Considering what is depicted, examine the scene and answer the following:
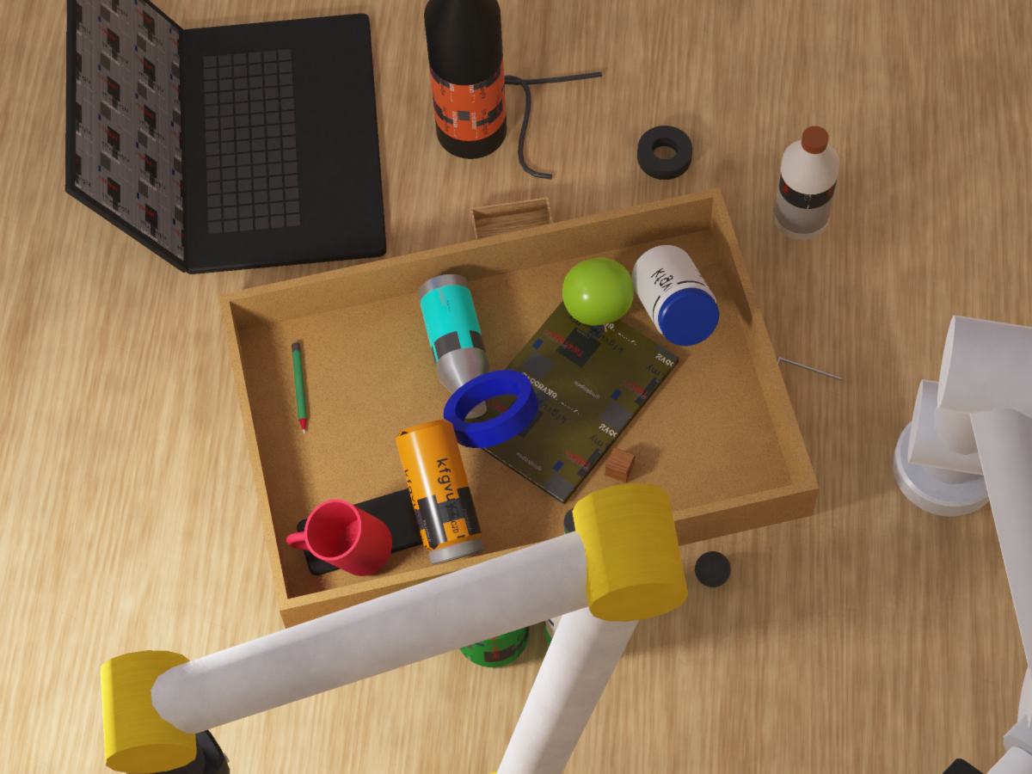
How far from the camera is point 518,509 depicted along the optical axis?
2351 mm

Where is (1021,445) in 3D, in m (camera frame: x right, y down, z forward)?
(0.483, 0.056, 1.991)

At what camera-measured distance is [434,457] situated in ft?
7.369

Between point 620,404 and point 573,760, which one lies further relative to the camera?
point 620,404

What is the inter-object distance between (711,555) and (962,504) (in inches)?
11.30

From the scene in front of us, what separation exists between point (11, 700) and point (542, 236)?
2.609 feet

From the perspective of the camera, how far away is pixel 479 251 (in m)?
2.434

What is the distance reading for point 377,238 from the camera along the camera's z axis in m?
2.508

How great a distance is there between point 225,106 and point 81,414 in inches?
17.57

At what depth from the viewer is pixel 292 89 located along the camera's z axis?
8.565 feet

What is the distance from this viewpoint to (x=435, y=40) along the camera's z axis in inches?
93.58

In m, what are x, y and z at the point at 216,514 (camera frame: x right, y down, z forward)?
(-0.340, 0.145, 2.361)

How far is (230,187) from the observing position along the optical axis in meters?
2.546

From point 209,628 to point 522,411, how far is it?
0.421 meters

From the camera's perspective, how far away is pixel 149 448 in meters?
2.402

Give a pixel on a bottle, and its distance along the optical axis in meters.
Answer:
[453,333], 2.387 meters

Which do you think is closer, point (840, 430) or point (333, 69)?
point (840, 430)

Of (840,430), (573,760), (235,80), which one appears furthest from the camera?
(235,80)
